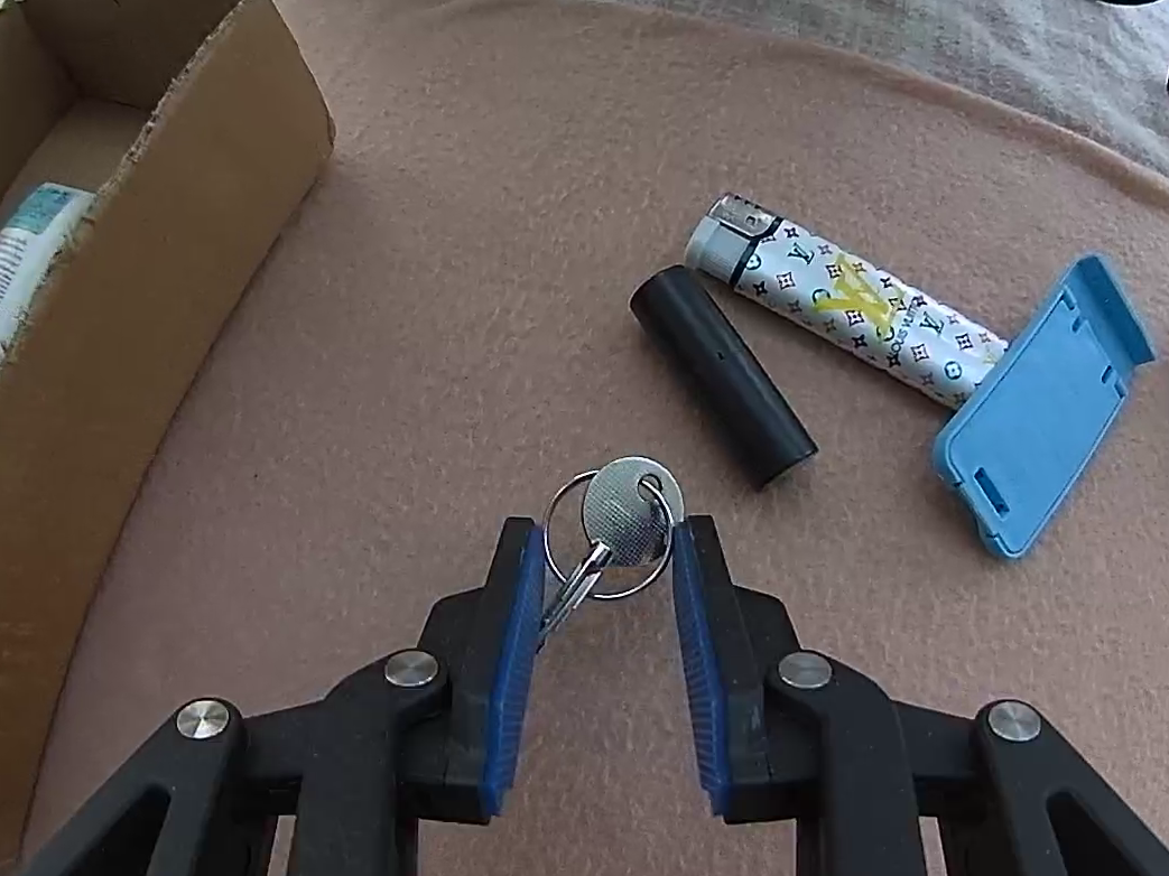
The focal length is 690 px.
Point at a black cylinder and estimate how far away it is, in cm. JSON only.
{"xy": [674, 306], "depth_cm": 14.9}
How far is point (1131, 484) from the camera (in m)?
0.140
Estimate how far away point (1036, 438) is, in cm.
13.7
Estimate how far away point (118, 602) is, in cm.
14.0
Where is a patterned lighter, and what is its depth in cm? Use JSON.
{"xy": [773, 261], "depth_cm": 15.8}
